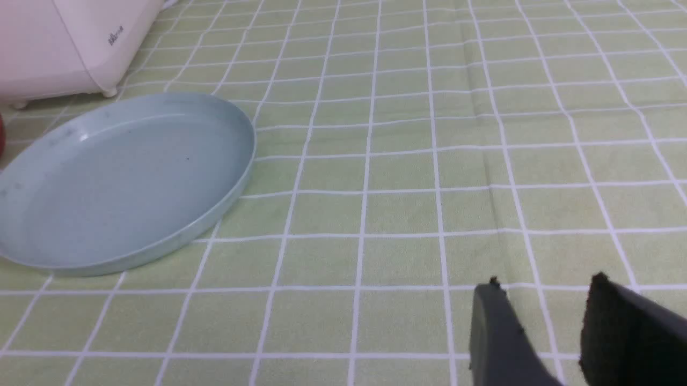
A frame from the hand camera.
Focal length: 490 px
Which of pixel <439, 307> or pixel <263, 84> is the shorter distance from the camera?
Pixel <439, 307>.
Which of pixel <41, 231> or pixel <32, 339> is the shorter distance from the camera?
Pixel <32, 339>.
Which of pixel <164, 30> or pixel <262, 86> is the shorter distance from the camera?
Pixel <262, 86>.
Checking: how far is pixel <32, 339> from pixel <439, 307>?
Approximately 224 millimetres.
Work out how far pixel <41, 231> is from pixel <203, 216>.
Approximately 124 millimetres.
